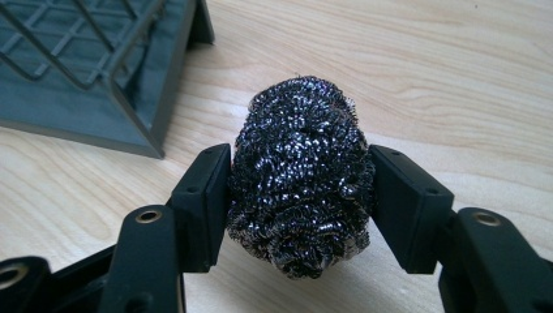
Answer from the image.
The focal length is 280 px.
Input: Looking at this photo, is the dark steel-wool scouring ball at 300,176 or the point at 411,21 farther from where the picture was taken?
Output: It would be the point at 411,21.
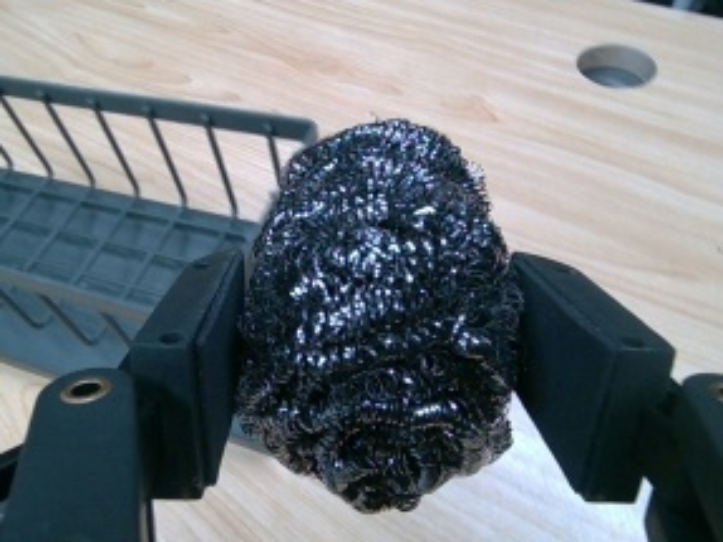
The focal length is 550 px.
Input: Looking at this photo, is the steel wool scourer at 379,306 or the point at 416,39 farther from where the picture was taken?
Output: It would be the point at 416,39.
